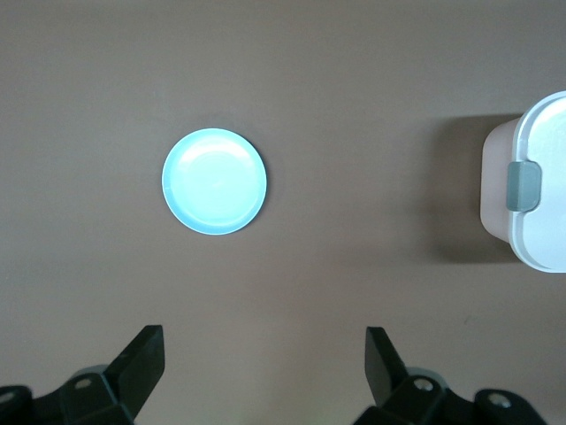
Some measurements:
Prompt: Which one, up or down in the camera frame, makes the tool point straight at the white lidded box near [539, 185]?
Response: Up.

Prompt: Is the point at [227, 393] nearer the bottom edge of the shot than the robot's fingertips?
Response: Yes.

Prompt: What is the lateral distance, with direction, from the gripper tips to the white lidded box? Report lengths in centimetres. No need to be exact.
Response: Right: 34 cm.

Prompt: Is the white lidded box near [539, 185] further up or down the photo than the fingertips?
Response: Up.

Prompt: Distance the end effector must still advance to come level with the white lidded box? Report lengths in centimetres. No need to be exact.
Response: 28 cm.

